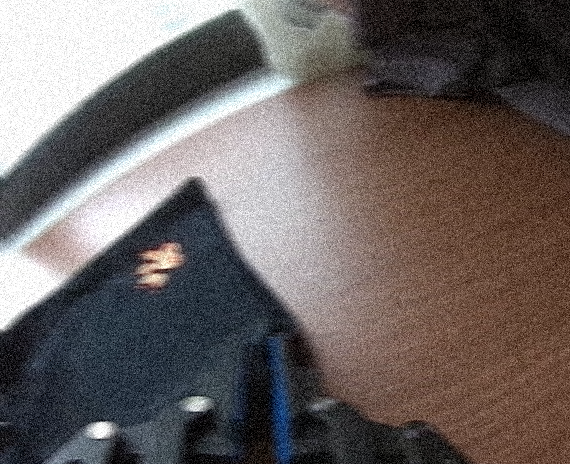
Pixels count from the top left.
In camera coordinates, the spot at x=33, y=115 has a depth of 42.4 cm.
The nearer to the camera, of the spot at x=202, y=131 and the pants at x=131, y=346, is the pants at x=131, y=346.
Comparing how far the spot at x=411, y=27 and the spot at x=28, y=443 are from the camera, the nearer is the spot at x=28, y=443.
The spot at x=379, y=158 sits 22.1 cm from the camera.
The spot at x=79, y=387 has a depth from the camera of 17.2 cm.
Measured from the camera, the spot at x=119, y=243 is 24.9 cm away.
